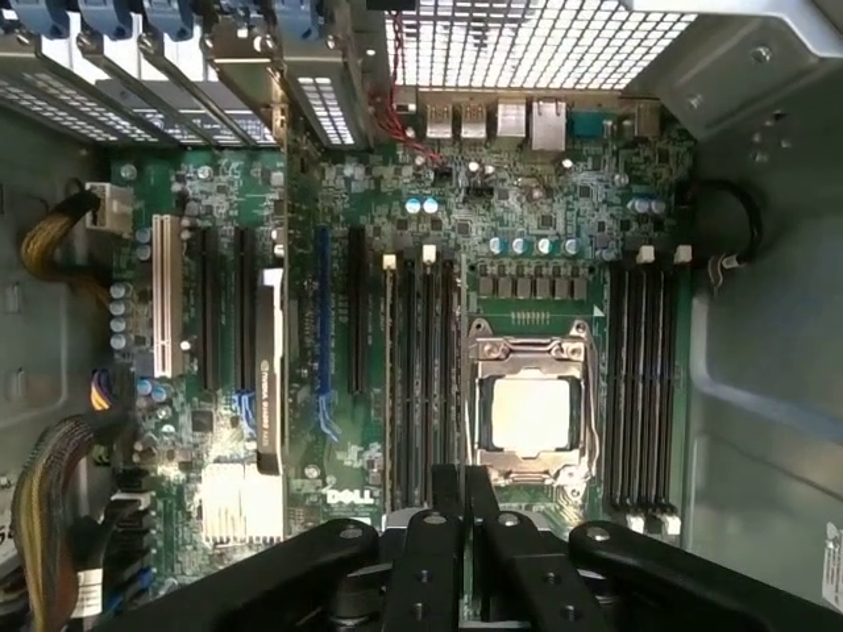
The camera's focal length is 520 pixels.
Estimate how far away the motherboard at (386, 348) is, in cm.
28.8
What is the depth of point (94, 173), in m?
0.28
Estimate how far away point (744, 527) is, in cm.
24.2
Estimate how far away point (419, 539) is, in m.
0.10
